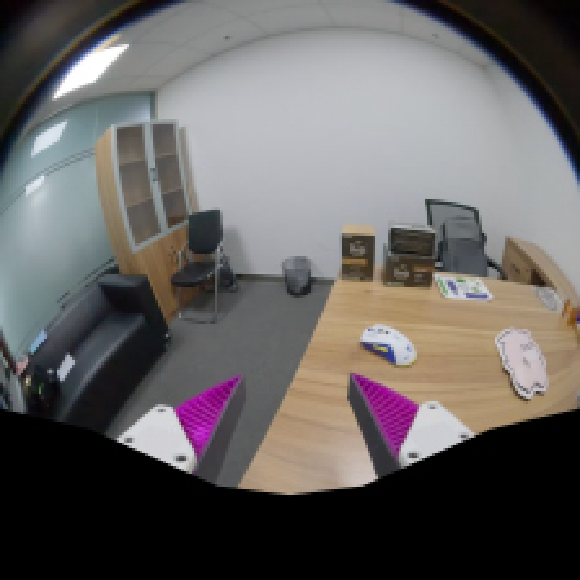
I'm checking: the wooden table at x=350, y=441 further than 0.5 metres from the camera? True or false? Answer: false
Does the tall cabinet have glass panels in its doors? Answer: Yes, the tall cabinet's doors have glass panels.
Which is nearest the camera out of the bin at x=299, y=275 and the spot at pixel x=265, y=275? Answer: the bin at x=299, y=275
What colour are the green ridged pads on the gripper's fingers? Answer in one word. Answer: Magenta
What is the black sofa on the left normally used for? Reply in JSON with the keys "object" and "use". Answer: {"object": "black sofa", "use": "sitting"}
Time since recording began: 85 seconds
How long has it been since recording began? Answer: 85 seconds
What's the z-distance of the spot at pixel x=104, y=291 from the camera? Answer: approx. 1.36 metres
